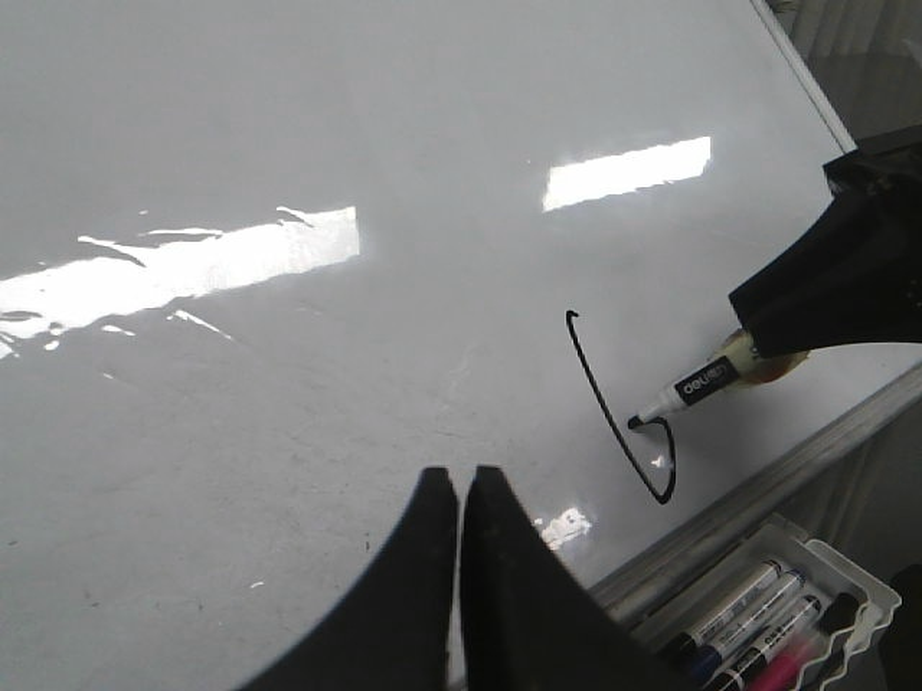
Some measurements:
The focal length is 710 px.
In gripper coordinates, the offset from the fingertips to the marker at column 680, row 648 is 14.6 cm to the right, 29.3 cm down and 26.1 cm forward.
